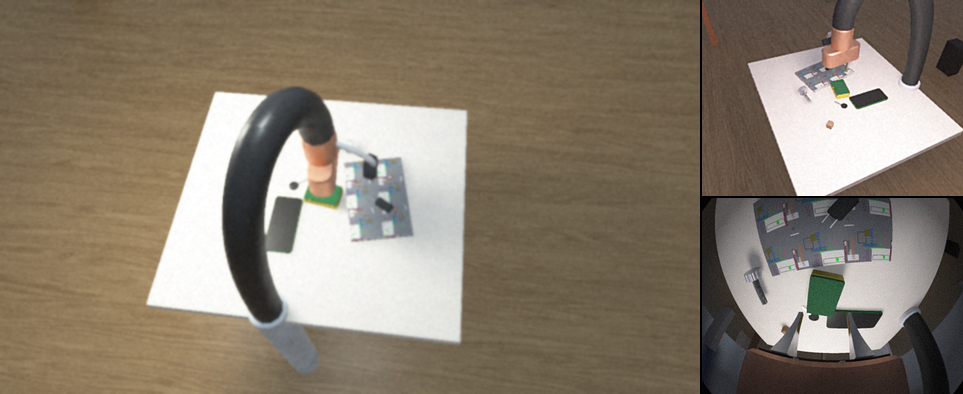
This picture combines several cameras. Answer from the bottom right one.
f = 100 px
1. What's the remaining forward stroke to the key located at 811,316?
7.1 centimetres.
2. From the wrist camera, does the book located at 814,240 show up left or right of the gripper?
Left.
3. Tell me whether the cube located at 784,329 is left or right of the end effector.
Left.
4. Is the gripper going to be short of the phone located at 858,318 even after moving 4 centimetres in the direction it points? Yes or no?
Yes.
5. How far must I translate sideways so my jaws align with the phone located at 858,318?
Right by 7.7 centimetres.
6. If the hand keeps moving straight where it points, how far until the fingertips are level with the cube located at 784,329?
5.4 centimetres.
